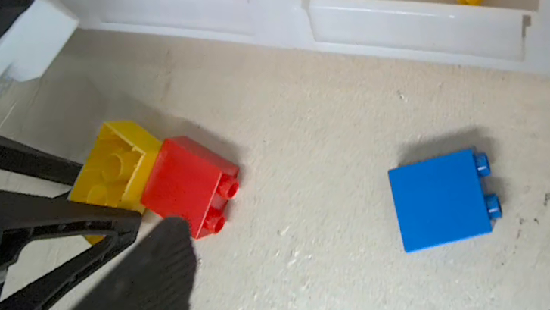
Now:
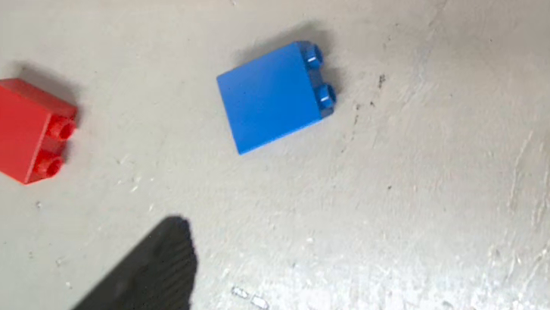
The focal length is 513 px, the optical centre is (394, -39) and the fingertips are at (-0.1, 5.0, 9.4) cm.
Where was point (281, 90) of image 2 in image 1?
[451, 194]
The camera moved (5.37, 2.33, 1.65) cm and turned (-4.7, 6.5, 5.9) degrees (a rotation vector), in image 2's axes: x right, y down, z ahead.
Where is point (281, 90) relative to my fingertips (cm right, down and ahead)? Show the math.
Same point in image 1: (451, 194)
Lens distortion: small
Without the rotation = (451, 194) rotated by (4.7, -6.5, -5.9) degrees = (412, 140)
Parallax in x = 412 - 281 = 131 px
Pixels from centre = 412 - 394 = 18 px
Depth = (focal length * move right - pixels from centre * move ahead) / parallax = (513 * 5.37 - 18 * 1.65) / 131 = (2754.81 - 29.7) / 131 = 2725.11 / 131 = 20.8 cm
Right of the camera ~ -4.6 cm
Down from the camera ~ 4.9 cm
Offset = (right, down, depth) - fingertips = (-4.6, 4.9, 20.8) - (-0.1, 5.0, 9.4) = (-4.5, -0.1, 11.4) cm
Between the fingers? no
